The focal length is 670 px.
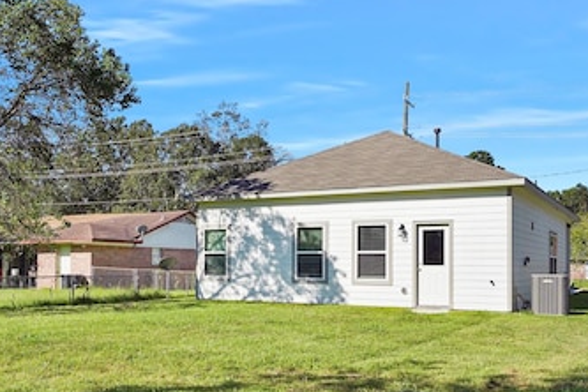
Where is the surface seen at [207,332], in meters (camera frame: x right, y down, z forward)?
(-1.36, 2.15, 10.30)

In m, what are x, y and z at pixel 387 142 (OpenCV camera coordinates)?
(2.45, -1.40, 18.47)

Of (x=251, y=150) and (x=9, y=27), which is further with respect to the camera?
(x=251, y=150)

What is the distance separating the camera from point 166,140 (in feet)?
183

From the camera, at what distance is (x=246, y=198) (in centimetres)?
1790

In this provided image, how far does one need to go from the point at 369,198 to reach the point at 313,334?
22.1ft

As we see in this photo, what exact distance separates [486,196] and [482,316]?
9.50 feet

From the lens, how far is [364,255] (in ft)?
54.4

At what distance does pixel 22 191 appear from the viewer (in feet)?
52.2

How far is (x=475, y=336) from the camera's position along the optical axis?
1042 cm

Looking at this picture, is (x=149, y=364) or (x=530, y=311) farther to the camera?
(x=530, y=311)

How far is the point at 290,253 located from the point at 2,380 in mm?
11577

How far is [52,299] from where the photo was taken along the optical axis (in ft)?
58.4

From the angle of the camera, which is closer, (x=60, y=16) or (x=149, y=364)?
(x=149, y=364)

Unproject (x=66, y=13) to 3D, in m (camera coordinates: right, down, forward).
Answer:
(-5.37, -4.29, 15.63)

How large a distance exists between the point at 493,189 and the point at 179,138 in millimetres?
43602

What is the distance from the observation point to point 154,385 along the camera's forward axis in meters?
6.03

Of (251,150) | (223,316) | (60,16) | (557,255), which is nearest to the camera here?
(223,316)

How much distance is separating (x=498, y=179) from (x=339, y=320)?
16.7ft

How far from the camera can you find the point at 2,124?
52.8 feet

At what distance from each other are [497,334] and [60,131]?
460 inches

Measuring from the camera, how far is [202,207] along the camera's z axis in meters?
18.8

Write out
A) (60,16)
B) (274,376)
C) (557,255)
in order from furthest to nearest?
(557,255), (60,16), (274,376)
